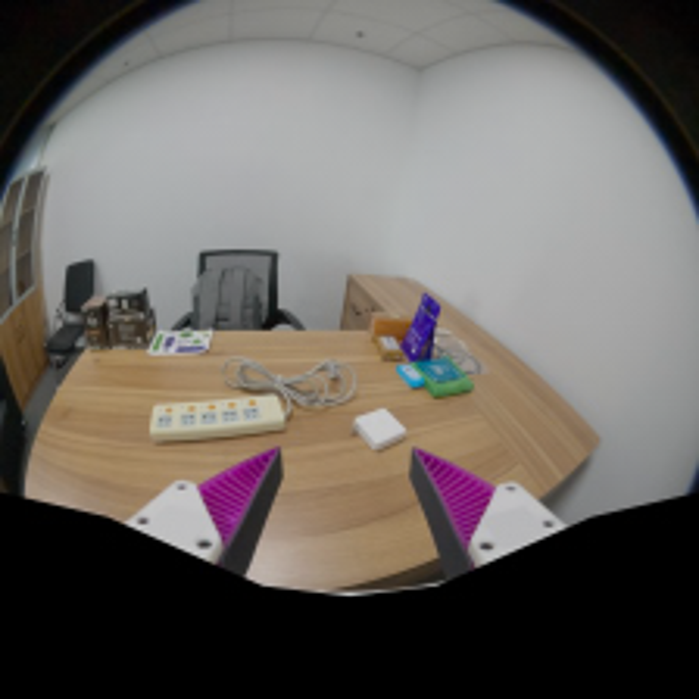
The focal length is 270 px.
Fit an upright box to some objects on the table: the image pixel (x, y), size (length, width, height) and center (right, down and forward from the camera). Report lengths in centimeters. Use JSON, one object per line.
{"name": "white square box", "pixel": [379, 429], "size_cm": [7.7, 7.5, 3.3], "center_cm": [5.7, 16.0, 51.5]}

